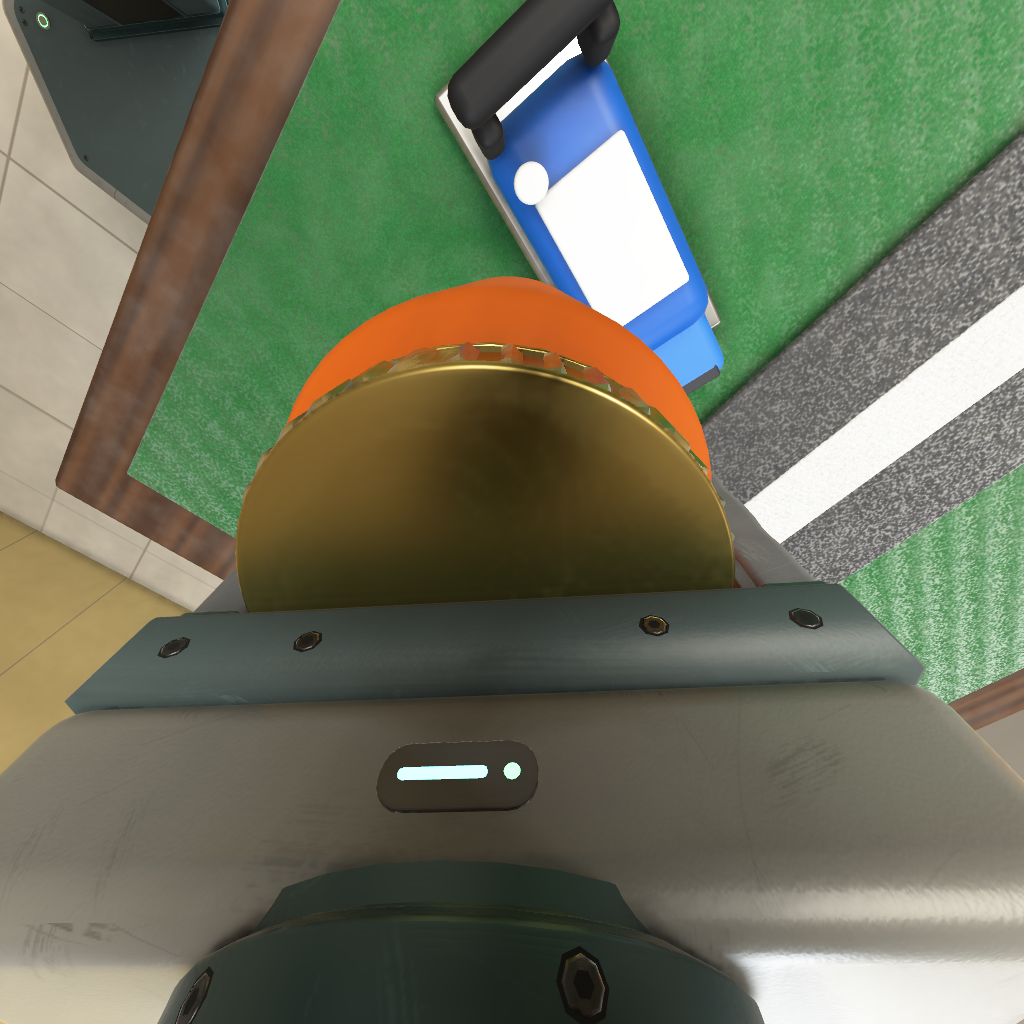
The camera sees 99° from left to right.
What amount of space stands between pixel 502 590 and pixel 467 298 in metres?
0.057

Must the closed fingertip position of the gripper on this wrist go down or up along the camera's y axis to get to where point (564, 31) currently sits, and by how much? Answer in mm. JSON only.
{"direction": "up", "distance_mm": 280}

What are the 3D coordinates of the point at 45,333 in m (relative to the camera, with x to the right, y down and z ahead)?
(-1.340, -0.513, 1.255)

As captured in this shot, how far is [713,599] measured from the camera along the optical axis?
0.076 metres

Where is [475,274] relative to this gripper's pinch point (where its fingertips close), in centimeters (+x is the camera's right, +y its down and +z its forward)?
(-3.7, -22.3, 25.2)

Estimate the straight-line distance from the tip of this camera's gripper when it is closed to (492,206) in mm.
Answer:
354

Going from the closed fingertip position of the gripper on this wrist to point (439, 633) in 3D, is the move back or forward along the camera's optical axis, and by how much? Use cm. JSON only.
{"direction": "back", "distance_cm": 13.2}

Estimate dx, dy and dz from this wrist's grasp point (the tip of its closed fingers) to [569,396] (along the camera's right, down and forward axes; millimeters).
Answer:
(10, 10, -143)

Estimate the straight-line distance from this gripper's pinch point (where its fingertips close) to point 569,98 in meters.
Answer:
0.329

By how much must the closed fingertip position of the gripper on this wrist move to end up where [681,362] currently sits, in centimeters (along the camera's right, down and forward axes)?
(17.4, -12.6, 24.0)

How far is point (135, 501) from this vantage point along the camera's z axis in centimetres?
61.3

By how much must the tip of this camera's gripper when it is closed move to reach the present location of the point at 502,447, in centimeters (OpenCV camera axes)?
(0.0, 1.7, -13.9)

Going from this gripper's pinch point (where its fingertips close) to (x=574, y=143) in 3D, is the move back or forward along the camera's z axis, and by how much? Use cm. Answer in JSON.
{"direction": "forward", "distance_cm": 14.7}

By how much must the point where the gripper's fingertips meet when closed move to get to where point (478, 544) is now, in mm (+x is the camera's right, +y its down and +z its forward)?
(-5, 32, -131)

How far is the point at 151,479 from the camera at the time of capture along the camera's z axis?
0.587m

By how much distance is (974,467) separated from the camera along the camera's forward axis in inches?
20.85

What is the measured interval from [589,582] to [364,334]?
0.217 ft

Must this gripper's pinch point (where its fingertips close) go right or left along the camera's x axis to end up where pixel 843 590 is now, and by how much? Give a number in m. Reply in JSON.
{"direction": "right", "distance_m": 0.058}

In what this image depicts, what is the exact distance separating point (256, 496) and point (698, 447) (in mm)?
88

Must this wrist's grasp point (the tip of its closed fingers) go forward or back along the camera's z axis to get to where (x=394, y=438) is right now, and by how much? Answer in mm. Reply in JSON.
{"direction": "back", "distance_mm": 140}
